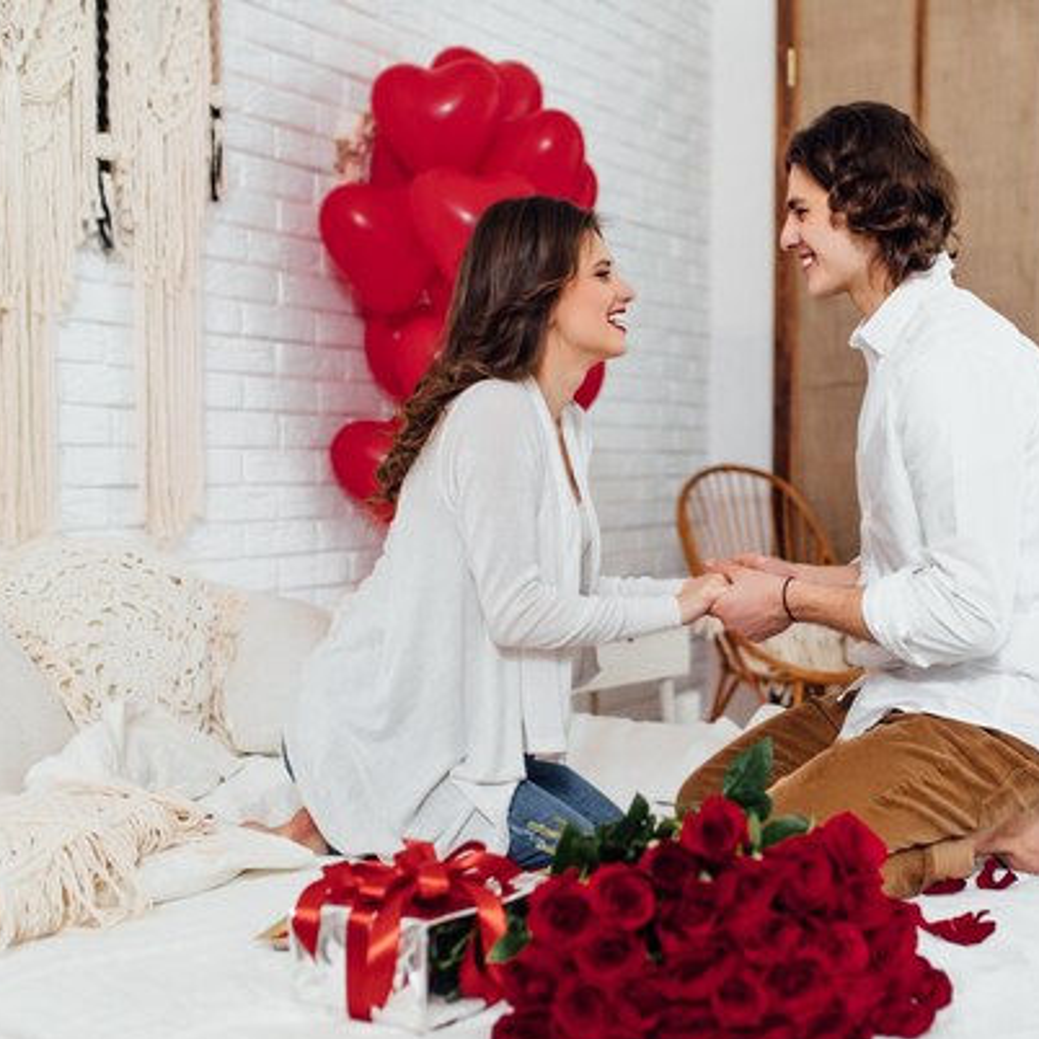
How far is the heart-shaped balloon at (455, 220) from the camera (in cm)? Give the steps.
Endpoints: (525, 180), (440, 273)
True size ≈ 23.5 cm
Apparent size = √((525 - 440)² + (273 - 180)²) = 126 px
Focal length ≈ 1610 px
Depth = focal length · true size / apparent size = 1610 · 23.5 / 126 = 300.3 cm
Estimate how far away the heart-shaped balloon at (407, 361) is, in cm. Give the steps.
Endpoints: (400, 317), (400, 402)
True size ≈ 17.3 cm
Apparent size = 402 - 317 = 85 px
Depth = focal length · true size / apparent size = 1610 · 17.3 / 85 = 327.7 cm
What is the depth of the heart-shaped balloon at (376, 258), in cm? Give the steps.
Endpoints: (347, 183), (403, 313)
True size ≈ 27.7 cm
Apparent size = √((403 - 347)² + (313 - 183)²) = 142 px
Depth = focal length · true size / apparent size = 1610 · 27.7 / 142 = 314.1 cm
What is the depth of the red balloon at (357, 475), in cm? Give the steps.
Endpoints: (379, 419), (374, 517)
True size ≈ 19.8 cm
Apparent size = √((379 - 374)² + (517 - 419)²) = 98 px
Depth = focal length · true size / apparent size = 1610 · 19.8 / 98 = 325.3 cm
